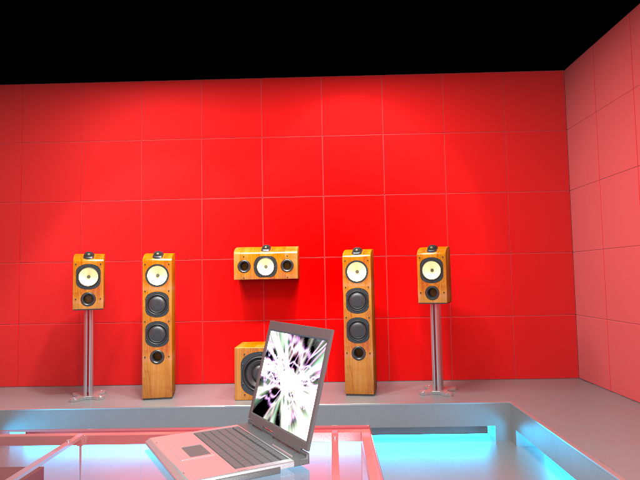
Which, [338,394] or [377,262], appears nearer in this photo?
[338,394]

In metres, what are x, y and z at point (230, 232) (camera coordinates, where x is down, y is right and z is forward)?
(-0.06, -0.73, 4.53)

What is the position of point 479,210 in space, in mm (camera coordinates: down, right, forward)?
(-236, 1296, 4499)

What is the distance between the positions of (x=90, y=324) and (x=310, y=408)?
10.6 feet

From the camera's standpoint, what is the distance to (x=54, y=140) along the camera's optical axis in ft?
15.1

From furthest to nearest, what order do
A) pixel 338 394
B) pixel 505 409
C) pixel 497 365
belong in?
pixel 497 365 → pixel 338 394 → pixel 505 409

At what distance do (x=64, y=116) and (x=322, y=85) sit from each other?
85.3 inches

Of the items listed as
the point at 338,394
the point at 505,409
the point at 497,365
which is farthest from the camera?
the point at 497,365

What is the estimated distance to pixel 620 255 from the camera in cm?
372

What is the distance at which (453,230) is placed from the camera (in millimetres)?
4492

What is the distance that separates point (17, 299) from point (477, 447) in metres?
3.71

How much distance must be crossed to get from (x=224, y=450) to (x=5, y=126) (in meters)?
4.39

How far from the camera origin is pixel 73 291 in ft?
12.9

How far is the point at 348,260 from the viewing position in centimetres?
398

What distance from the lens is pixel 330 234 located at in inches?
178

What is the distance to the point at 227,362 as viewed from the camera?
446cm

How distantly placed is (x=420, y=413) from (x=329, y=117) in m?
2.41

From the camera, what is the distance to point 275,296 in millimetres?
4486

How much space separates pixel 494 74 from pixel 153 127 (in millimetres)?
2855

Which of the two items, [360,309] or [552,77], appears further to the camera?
[552,77]

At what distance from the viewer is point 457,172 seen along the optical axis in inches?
178

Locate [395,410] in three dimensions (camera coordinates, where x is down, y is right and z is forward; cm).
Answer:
(112, 49, 363)

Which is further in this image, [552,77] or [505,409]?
[552,77]
